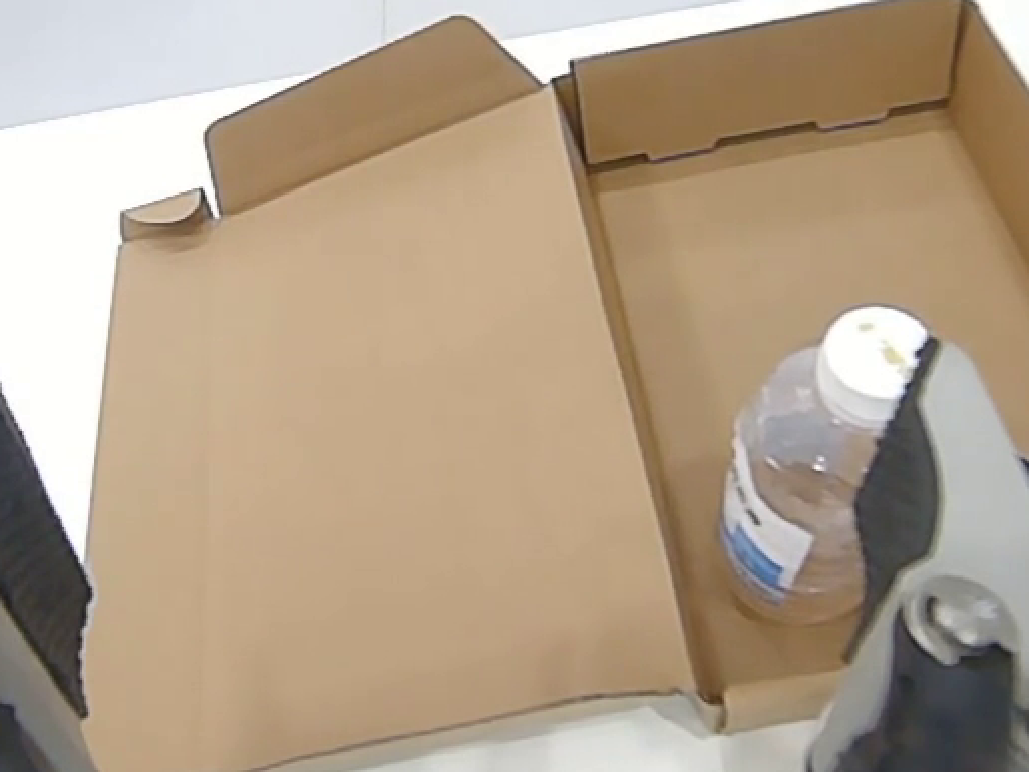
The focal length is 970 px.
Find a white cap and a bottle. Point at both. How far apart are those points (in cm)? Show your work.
White cap: at (869, 357), depth ≈ 26.6 cm
Bottle: at (807, 438), depth ≈ 29.4 cm
Difference across the image ≈ 2.7 cm
Depth difference = 29.4 - 26.6 = 2.8 cm
Total distance = √(difference across the image² + depth difference²) = √(2.7² + 2.8²) = 3.9 cm
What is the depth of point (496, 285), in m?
0.453
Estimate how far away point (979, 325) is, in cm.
45.7
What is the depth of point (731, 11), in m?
0.595
